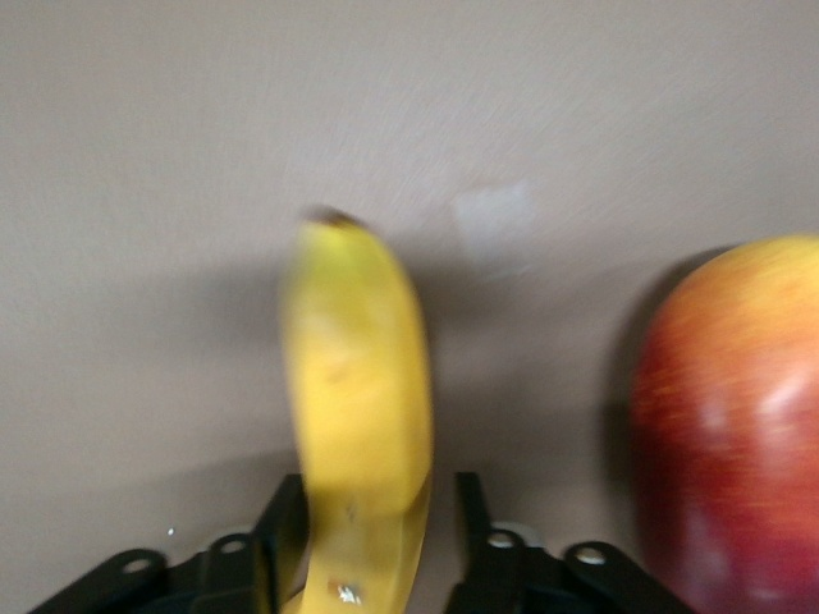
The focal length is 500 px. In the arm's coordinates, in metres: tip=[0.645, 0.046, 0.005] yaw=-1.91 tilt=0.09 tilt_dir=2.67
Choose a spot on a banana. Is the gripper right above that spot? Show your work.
Banana: at (351, 314)
Going straight down, the gripper lands at: (382, 499)
Gap right in the picture ≈ -0.005 m
Gap up in the picture ≈ 0.067 m
Picture right, in the arm's axes = (cos(yaw), sin(yaw)) = (cos(-1.91), sin(-1.91)) = (-0.333, -0.943)
Picture up, in the arm's axes = (-sin(yaw), cos(yaw)) = (0.943, -0.333)
Move = gap right × picture right + gap up × picture up = -0.005 × (-0.333, -0.943) + 0.067 × (0.943, -0.333) = (0.065, -0.018) m
Target = tip + move = (0.645, 0.046) + (0.065, -0.018) = (0.710, 0.028) m
Distance to move = √(0.065² + (-0.018)²) = 0.067 m
Lined up (within 0.02 m)? 0.067 ≥ 0.02, so no
